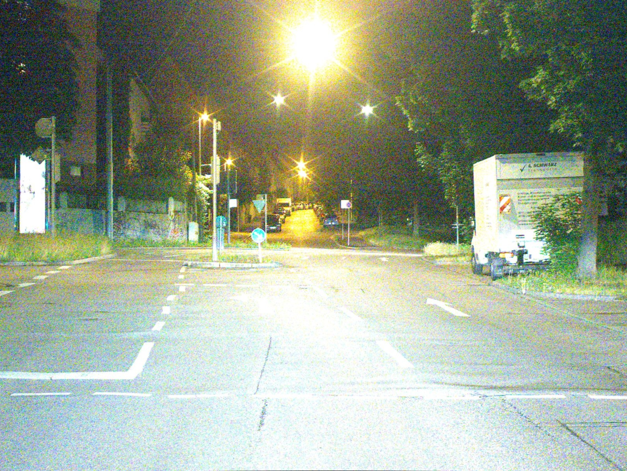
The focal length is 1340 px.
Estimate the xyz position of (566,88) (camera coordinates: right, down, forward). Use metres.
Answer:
(5.07, -2.93, 26.86)

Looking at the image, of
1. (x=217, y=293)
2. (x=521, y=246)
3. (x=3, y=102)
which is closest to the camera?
(x=217, y=293)

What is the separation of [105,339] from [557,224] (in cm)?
1495

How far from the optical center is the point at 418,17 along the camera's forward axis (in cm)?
4501

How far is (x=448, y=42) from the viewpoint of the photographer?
4335cm

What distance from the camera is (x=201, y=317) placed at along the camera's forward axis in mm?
20237

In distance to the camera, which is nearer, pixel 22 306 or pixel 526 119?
pixel 22 306

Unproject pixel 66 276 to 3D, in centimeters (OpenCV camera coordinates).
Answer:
(-568, 95, 3088)

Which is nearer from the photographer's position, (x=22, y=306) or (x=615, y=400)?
(x=615, y=400)

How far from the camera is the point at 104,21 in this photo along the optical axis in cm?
7331

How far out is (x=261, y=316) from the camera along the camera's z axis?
2036 centimetres

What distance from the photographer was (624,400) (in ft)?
37.6

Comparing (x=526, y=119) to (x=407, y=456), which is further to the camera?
(x=526, y=119)

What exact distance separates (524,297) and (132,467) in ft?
62.9

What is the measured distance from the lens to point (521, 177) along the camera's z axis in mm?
31545

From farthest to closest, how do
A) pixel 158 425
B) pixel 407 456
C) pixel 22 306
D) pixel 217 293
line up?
pixel 217 293
pixel 22 306
pixel 158 425
pixel 407 456

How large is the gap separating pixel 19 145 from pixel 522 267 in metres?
28.3

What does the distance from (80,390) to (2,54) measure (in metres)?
40.0

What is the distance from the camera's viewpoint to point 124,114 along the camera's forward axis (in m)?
69.0

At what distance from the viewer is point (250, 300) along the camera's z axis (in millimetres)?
24018

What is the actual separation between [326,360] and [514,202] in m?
17.6

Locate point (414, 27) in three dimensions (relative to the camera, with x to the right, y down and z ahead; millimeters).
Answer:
(3353, -6881, 44733)

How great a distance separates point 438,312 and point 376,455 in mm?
13655
